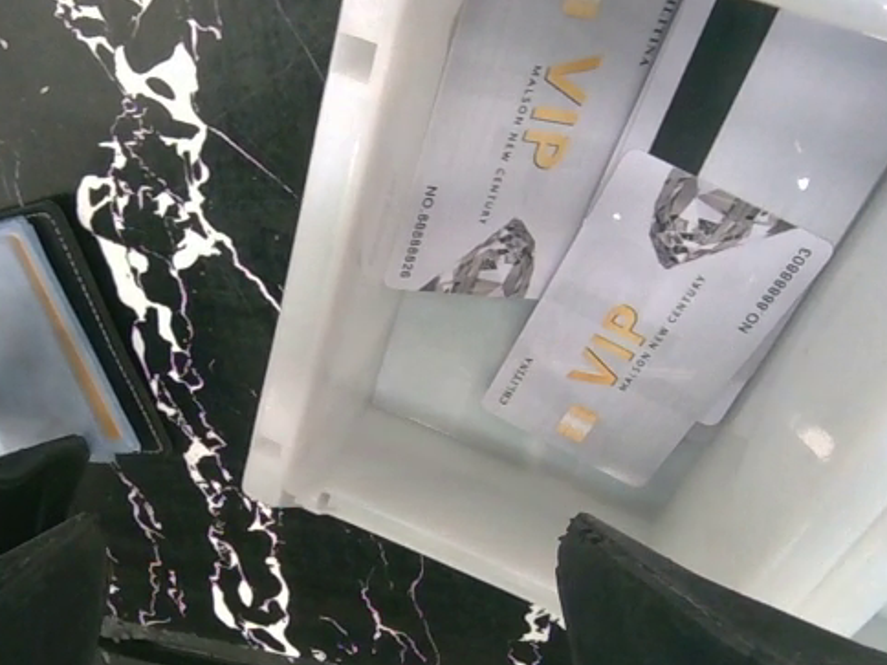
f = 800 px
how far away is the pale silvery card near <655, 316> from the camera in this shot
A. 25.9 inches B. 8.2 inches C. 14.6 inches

B.

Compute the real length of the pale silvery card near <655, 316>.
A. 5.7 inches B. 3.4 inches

B.

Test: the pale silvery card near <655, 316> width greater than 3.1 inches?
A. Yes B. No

B.

